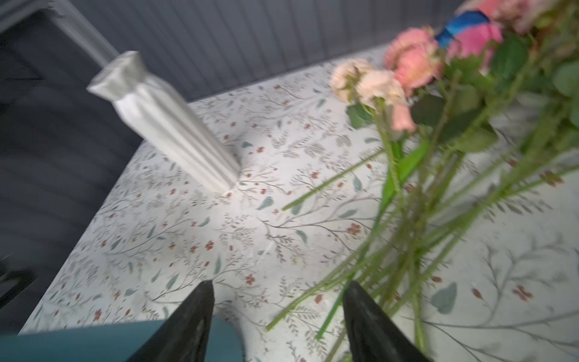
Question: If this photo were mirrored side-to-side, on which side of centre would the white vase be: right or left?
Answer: right

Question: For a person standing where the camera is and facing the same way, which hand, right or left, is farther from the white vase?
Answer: right

